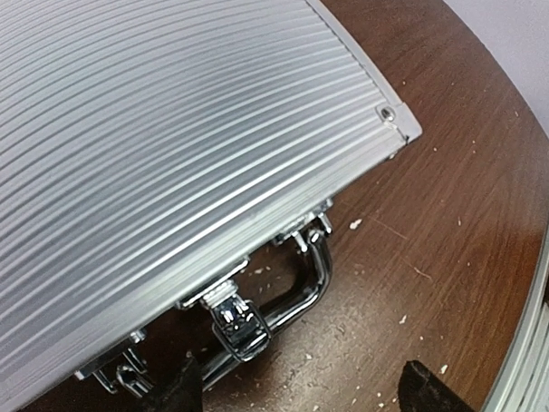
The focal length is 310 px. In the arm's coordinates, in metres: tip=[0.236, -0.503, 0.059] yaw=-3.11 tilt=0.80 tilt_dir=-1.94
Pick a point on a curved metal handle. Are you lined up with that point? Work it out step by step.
Curved metal handle: at (313, 271)
Going straight down, the gripper lands at: (264, 359)
Offset right in the picture ≈ 0.018 m
Offset up in the picture ≈ 0.042 m
Picture right, in the arm's axes = (cos(yaw), sin(yaw)) = (cos(-3.11), sin(-3.11)) = (-1.000, -0.032)
Picture up, in the arm's axes = (-sin(yaw), cos(yaw)) = (0.032, -1.000)
Move = offset right * picture right + offset up * picture up = 0.018 * (-1.000, -0.032) + 0.042 * (0.032, -1.000) = (-0.017, -0.043) m
Goal = tip + move = (0.236, -0.503) + (-0.017, -0.043) = (0.219, -0.546) m
Length of the move = sqrt((-0.017)^2 + (-0.043)^2) = 0.046 m
Lined up (within 0.02 m)? 0.046 >= 0.02, so no
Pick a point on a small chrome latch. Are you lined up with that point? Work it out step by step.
Small chrome latch: at (237, 326)
Going straight down, the gripper lands at: (264, 359)
Offset right in the picture ≈ -0.017 m
Offset up in the picture ≈ 0.018 m
Picture right, in the arm's axes = (cos(yaw), sin(yaw)) = (cos(-3.11), sin(-3.11)) = (-1.000, -0.032)
Picture up, in the arm's axes = (-sin(yaw), cos(yaw)) = (0.032, -1.000)
Move = offset right * picture right + offset up * picture up = -0.017 * (-1.000, -0.032) + 0.018 * (0.032, -1.000) = (0.018, -0.017) m
Goal = tip + move = (0.236, -0.503) + (0.018, -0.017) = (0.254, -0.520) m
Length of the move = sqrt(0.018^2 + (-0.017)^2) = 0.025 m
Lined up (within 0.02 m)? 0.025 >= 0.02, so no
